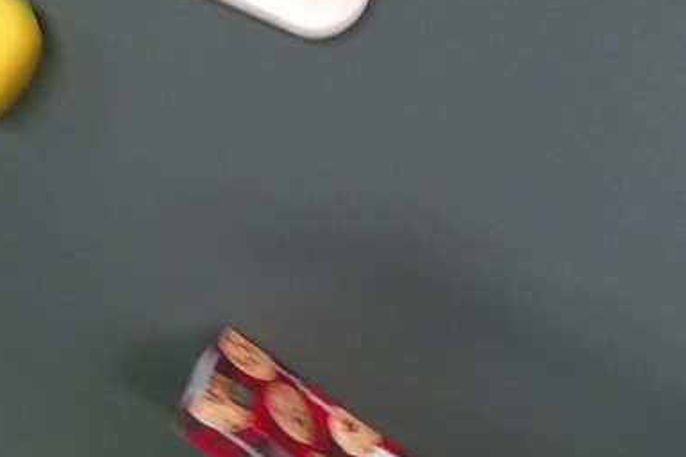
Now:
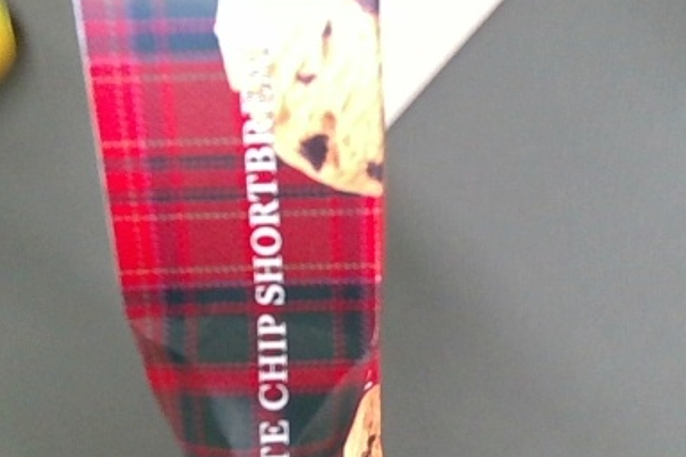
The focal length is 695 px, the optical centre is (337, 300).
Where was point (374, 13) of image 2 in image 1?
moved
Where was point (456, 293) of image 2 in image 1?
[494, 159]
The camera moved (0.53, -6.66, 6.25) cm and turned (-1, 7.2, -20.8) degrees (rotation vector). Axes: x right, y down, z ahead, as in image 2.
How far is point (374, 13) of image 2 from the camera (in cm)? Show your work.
Match in image 1: it moved, so can't triangulate
Depth ≈ 8.2 cm
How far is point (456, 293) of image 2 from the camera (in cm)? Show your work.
Match in image 1: (494, 159)
Lens distortion: small
Corrected for the turn = (494, 159) rotated by (1, -7.2, 20.8) degrees = (447, 198)
Disparity in y = 198 - 293 = -95 px
Pixels from centre = 198 - 300 = -102 px
Depth = (focal length * move down - pixels from centre * move ahead) / disparity = (695 * (-6.66) - (-102) * 6.25) / (-95) = (-4628.7 - (-637.5)) / (-95) = -3991.2 / (-95) = 42.0 cm
